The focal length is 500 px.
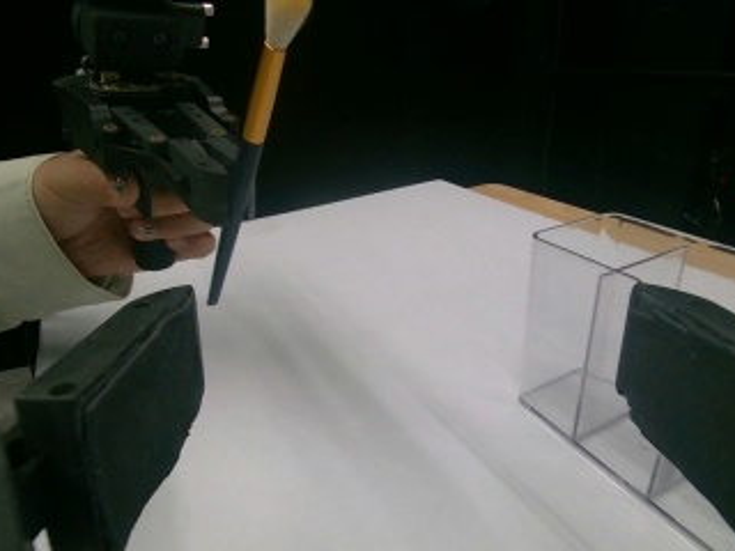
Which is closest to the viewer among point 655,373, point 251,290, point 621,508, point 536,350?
point 655,373

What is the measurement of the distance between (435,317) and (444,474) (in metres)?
0.150

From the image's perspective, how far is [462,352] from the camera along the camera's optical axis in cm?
33.5

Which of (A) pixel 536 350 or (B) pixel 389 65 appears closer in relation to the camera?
(A) pixel 536 350

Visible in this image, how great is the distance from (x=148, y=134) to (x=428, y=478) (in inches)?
8.07

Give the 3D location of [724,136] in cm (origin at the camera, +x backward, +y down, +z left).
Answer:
(-168.3, -47.1, -120.8)

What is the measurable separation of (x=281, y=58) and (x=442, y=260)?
34.1 centimetres

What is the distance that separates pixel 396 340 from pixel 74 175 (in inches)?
8.67

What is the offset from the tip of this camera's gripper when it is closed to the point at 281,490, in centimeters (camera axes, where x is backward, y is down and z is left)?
(-12.7, 9.7, 5.0)

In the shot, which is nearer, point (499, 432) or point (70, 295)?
point (499, 432)

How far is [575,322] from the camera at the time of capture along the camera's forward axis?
23.3 cm

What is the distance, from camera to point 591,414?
23.8 cm

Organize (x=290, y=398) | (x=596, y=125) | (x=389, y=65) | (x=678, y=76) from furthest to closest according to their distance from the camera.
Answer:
(x=596, y=125)
(x=389, y=65)
(x=678, y=76)
(x=290, y=398)

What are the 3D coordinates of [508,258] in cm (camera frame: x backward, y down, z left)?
(-46.9, -1.6, -13.2)

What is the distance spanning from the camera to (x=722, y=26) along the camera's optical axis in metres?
1.266

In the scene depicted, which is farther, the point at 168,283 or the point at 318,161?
the point at 318,161

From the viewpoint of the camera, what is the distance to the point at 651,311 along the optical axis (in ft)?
0.281

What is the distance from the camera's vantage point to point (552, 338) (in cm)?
25.0

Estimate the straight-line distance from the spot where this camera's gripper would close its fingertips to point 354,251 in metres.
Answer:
0.388

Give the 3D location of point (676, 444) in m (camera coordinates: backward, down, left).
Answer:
(-0.081, 0.027, -0.050)

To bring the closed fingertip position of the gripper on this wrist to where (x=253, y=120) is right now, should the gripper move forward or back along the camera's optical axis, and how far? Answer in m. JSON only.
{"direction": "forward", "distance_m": 0.053}

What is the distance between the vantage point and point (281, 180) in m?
1.245

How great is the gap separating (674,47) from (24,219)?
158.5 centimetres

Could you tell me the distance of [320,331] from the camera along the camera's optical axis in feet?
1.207

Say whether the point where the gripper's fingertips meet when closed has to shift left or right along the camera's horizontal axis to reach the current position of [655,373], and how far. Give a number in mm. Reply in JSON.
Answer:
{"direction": "right", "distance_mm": 41}

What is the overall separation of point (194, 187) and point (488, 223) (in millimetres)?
410

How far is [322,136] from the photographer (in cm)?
127.0
